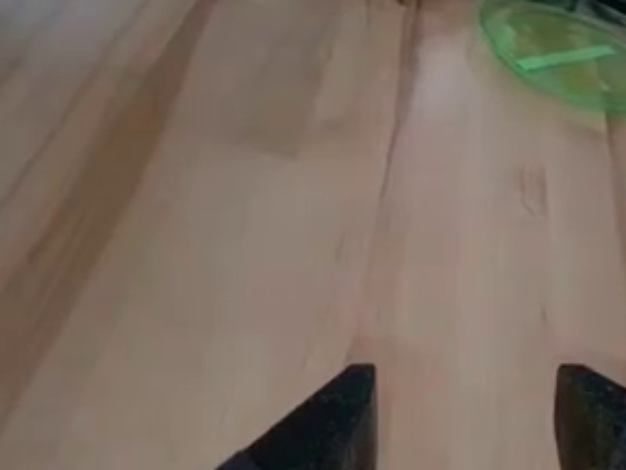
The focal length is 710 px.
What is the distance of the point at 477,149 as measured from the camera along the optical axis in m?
0.408

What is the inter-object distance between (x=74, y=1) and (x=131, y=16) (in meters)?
0.034

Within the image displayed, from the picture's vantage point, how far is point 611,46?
1.720 feet

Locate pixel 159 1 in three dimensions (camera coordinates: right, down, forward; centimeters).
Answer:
(-9.3, -14.5, 46.5)

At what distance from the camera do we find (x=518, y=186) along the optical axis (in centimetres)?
38.8

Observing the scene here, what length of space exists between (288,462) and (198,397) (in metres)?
0.206

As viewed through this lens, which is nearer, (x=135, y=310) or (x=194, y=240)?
(x=135, y=310)

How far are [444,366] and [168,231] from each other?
5.37 inches

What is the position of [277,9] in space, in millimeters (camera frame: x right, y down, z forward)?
(-21, -147, 481)

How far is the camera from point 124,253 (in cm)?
31.6

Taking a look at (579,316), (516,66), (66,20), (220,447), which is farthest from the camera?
(516,66)

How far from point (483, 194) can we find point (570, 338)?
0.325 ft

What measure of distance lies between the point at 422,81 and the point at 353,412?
1.276ft

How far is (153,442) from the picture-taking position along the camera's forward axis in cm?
25.5

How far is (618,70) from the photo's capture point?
19.65 inches

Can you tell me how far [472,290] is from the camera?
32.8 cm

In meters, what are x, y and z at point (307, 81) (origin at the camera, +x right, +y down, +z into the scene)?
(-0.001, -0.090, 0.429)

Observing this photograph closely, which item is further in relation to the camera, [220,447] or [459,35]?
[459,35]

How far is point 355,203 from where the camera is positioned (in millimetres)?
359

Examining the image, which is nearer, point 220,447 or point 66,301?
point 220,447

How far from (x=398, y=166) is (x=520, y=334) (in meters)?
0.120

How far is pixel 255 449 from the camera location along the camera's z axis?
3.00 inches

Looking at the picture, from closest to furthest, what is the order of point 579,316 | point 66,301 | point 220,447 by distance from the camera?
point 220,447 < point 66,301 < point 579,316
